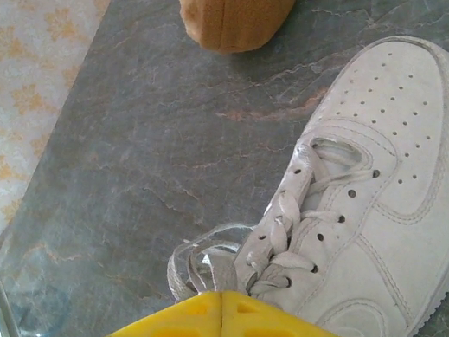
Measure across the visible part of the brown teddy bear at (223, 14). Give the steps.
True size ≈ 8.7 cm
Edge pixels: (181, 14), (287, 14)
Apparent size = 287 - 181 = 106 px
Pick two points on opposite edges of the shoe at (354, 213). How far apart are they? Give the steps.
True size ≈ 10.3 cm
Edge pixels: (292, 155), (444, 296)
Apparent size = sqrt((444 - 292)^2 + (296 - 155)^2) = 207 px
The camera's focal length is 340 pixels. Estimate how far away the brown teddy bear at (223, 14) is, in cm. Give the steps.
Depth = focal length * true size / apparent size = 340 * 8.7 / 106 = 27.9 cm
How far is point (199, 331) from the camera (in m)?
0.071
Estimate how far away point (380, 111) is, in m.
0.163
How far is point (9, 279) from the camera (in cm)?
54.0
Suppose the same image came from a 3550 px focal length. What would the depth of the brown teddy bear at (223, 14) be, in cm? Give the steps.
Depth = focal length * true size / apparent size = 3550 * 8.7 / 106 = 291.4 cm
